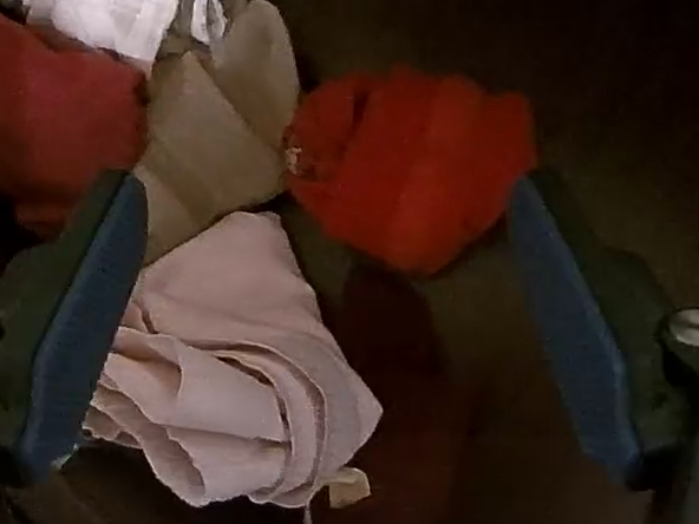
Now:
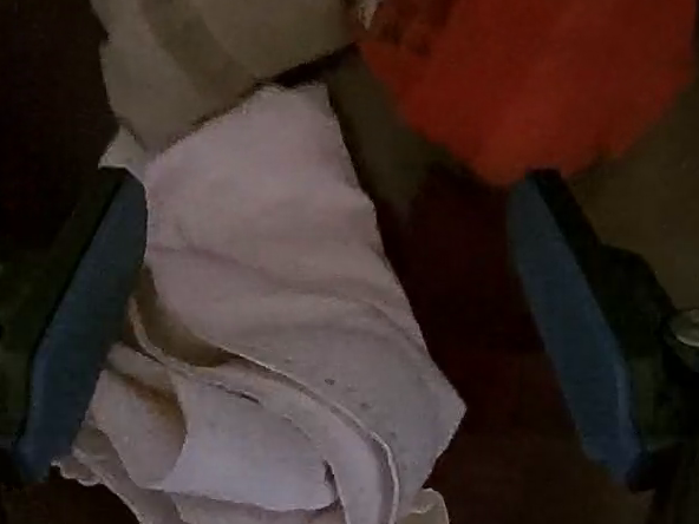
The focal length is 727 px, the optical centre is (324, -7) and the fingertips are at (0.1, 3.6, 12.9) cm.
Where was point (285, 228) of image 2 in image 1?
[250, 302]
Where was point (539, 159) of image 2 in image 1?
[423, 241]
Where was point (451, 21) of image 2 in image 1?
[347, 157]
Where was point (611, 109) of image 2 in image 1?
[472, 201]
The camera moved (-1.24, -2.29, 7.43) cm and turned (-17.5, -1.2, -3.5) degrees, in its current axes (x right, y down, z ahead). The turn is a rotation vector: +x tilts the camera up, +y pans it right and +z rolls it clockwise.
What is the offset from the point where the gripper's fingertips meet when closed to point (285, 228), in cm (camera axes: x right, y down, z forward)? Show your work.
Match in image 1: (250, 302)
Lens distortion: too large to triangulate
Estimated depth ≈ 13.0 cm
Right of the camera ≈ -0.7 cm
Down from the camera ≈ 4.4 cm
From the fingertips = (right, down, depth) − fingertips = (-0.7, 4.4, 13.0) − (0.1, 3.6, 12.9) = (-0.8, 0.8, 0.1) cm
Would closing now pinch that exact spot? yes
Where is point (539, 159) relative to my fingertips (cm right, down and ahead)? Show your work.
Match in image 1: (423, 241)
Lens distortion: small
Without the rotation = (423, 241) rotated by (17.5, 1.2, 3.5) degrees = (425, 16)
Parallax in y = 16 − 159 = -143 px
Pixels from centre = 16 − (-7) = 23 px
Depth = (focal length × move down − pixels from centre × move ahead) / parallax = (727 × (-2.29) − 23 × 7.43) / (-143) = (-1664.83 − 170.89) / (-143) = -1835.72 / (-143) = 12.8 cm
Right of the camera ≈ 4.0 cm
Down from the camera ≈ 3.1 cm
From the fingertips = (right, down, depth) − fingertips = (4.0, 3.1, 12.8) − (0.1, 3.6, 12.9) = (3.9, -0.5, -0.1) cm
Would closing now pinch that exact spot? maybe
